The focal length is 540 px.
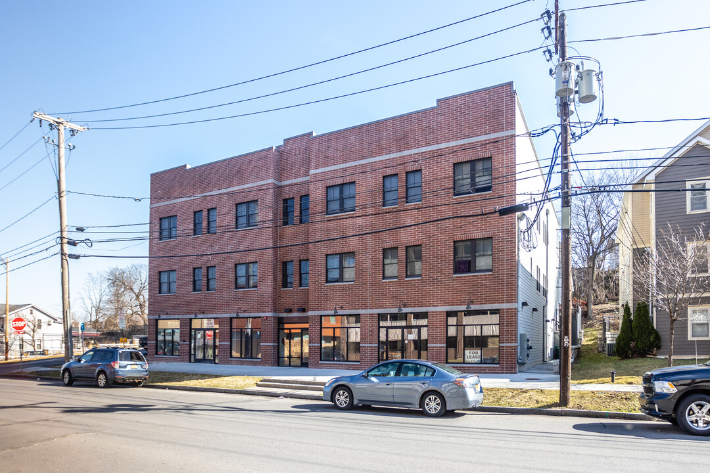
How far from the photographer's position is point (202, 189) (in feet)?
109

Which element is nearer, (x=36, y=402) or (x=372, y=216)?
(x=36, y=402)

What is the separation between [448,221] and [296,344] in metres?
11.2

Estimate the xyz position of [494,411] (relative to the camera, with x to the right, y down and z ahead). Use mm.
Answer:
(3738, 4687, 14453)

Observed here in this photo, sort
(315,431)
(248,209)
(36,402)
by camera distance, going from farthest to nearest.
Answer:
(248,209) > (36,402) > (315,431)

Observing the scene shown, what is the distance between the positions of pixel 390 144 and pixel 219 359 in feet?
53.2

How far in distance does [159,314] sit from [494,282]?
22525mm

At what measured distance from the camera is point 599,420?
12.9 m

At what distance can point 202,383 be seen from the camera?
21.6 meters

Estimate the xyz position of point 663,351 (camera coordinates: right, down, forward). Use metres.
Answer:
(14.08, 5.23, 24.64)

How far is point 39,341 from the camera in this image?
66125 mm

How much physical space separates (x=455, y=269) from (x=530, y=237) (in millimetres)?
4323

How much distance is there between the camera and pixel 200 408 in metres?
15.2

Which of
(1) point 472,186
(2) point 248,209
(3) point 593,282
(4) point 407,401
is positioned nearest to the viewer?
(4) point 407,401

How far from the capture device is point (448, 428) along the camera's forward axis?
457 inches

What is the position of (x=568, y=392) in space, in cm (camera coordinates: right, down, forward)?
(553, 404, 1397)

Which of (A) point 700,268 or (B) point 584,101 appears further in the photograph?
(A) point 700,268

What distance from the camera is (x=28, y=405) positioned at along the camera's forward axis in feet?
51.4

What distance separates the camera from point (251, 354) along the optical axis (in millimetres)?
30469

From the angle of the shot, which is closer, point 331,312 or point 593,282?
point 331,312

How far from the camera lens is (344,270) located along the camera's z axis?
88.4ft

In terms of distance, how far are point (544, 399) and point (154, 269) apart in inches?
1099

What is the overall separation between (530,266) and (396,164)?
834cm
